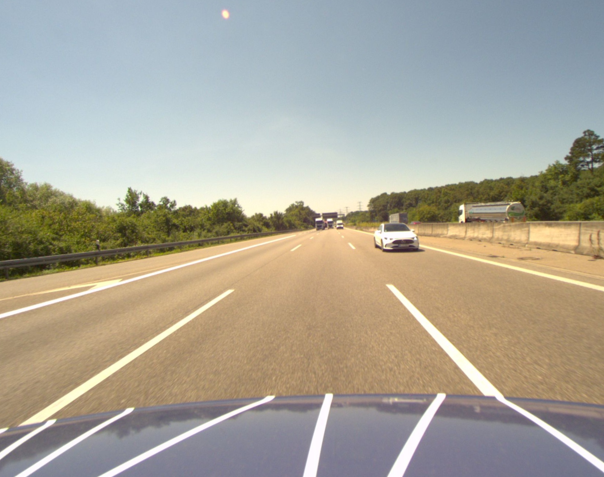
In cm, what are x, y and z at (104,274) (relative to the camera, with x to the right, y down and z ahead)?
(-816, 147, 1472)

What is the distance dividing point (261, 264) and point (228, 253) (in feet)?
24.0

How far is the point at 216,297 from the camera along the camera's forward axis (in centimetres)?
802

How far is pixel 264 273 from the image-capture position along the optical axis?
11625 millimetres

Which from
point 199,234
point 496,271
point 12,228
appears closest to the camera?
point 496,271

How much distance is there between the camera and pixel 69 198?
43.3 meters

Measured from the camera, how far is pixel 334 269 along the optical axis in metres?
12.2

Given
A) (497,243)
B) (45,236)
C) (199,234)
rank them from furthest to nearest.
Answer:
1. (199,234)
2. (45,236)
3. (497,243)

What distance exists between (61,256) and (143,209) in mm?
18669

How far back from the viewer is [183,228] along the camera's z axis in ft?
129

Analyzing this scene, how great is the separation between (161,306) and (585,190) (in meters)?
59.3

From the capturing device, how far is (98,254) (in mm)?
18218

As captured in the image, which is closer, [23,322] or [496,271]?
[23,322]

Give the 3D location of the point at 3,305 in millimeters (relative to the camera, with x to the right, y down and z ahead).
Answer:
(-7259, 1634, 8880)

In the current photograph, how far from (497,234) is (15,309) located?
1995 centimetres

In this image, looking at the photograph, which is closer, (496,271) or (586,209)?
(496,271)

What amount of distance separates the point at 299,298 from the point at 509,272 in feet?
21.7

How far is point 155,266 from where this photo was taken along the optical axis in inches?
634

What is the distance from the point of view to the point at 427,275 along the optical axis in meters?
9.73

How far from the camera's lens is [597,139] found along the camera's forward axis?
6681 centimetres

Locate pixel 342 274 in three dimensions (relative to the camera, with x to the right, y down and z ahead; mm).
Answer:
(1379, 1165, 10826)

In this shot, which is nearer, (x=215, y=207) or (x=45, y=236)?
(x=45, y=236)

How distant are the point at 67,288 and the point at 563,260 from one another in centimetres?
1656
